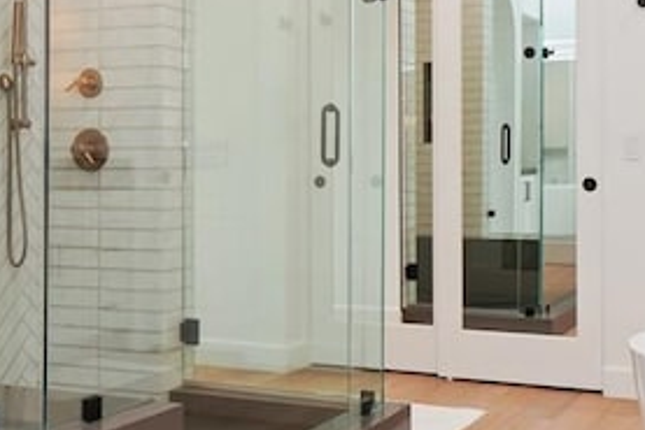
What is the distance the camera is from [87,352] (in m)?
2.48

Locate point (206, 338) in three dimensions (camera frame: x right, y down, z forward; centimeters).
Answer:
(-34, 36, 307)

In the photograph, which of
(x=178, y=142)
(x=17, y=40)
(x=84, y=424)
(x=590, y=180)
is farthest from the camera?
(x=590, y=180)

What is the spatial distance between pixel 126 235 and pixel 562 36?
2382 mm

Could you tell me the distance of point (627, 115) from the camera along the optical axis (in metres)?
4.33

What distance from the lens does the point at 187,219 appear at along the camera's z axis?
300 cm

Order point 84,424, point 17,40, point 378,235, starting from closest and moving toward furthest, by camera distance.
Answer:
1. point 84,424
2. point 17,40
3. point 378,235

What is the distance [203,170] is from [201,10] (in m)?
0.48

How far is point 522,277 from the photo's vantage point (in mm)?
4642

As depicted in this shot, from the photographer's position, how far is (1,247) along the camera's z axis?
7.92ft

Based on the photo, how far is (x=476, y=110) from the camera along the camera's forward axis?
4.68 m

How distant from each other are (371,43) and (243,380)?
133 cm

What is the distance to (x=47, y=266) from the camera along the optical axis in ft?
7.42

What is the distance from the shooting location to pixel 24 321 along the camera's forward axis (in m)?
2.34

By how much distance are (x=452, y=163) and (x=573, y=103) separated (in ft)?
2.02

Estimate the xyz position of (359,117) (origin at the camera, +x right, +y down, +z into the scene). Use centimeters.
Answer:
(13, -34, 361)

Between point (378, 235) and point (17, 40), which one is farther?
point (378, 235)

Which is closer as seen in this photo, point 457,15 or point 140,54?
point 140,54

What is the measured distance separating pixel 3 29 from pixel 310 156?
1.14 m

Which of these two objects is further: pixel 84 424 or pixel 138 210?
pixel 138 210

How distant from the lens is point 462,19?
4.71 meters

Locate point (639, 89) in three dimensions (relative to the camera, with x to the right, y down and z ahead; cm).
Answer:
(133, -53, 430)

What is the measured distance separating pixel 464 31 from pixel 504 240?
3.19ft
